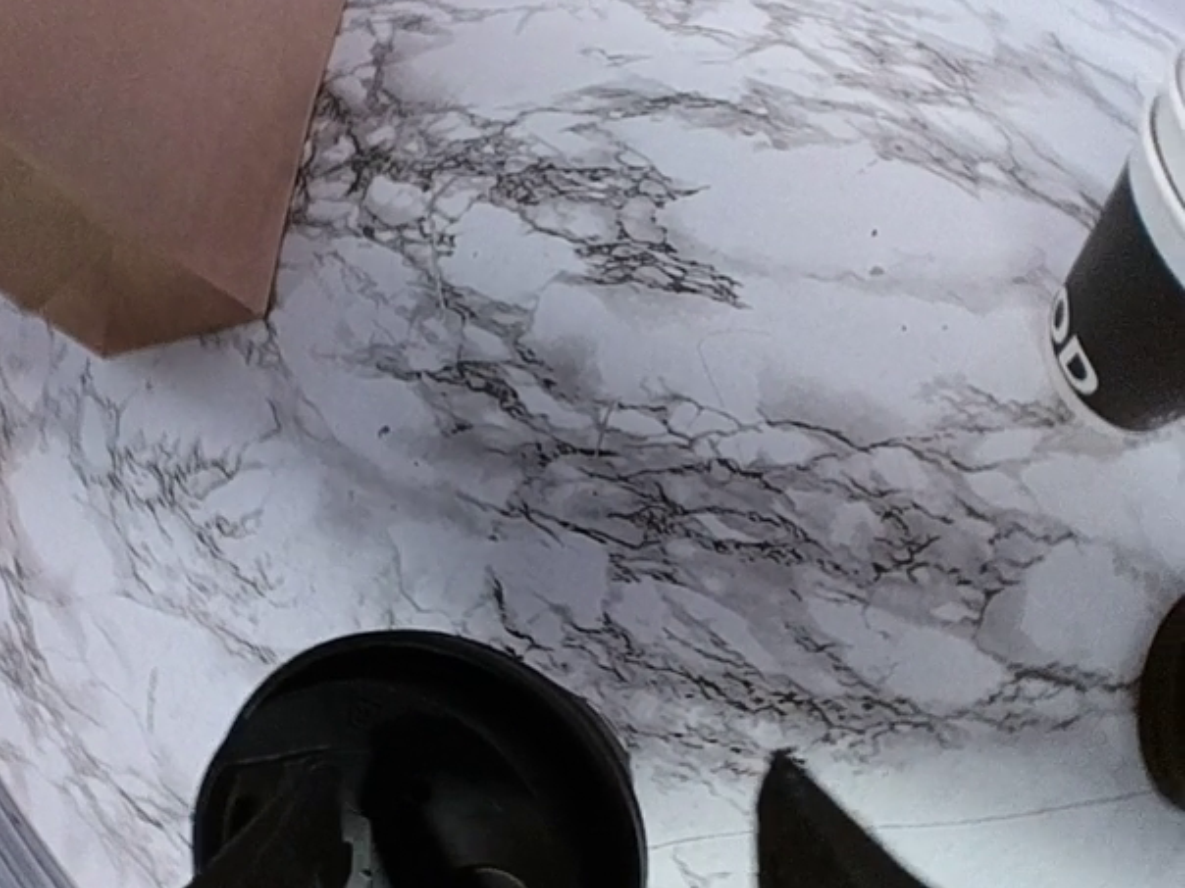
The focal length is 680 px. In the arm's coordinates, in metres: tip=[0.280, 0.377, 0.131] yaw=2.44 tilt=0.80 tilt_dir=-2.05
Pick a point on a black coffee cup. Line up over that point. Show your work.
Black coffee cup: pixel (1117, 312)
Where the gripper would land: (548, 801)
Gap right in the image ≈ 0.161 m
Gap up in the image ≈ 0.105 m
Image right, in the arm's axes = (cos(yaw), sin(yaw)) = (cos(2.44), sin(2.44)) = (-0.764, 0.645)
Image up, in the arm's axes = (-sin(yaw), cos(yaw)) = (-0.645, -0.764)
Move = gap right × image right + gap up × image up = 0.161 × (-0.764, 0.645) + 0.105 × (-0.645, -0.764) = (-0.191, 0.024) m
Goal = tip + move = (0.280, 0.377) + (-0.191, 0.024) = (0.089, 0.401) m
Distance to move = √((-0.191)² + 0.024²) = 0.193 m
Already lined up (within 0.02 m)? 0.193 ≥ 0.02, so no
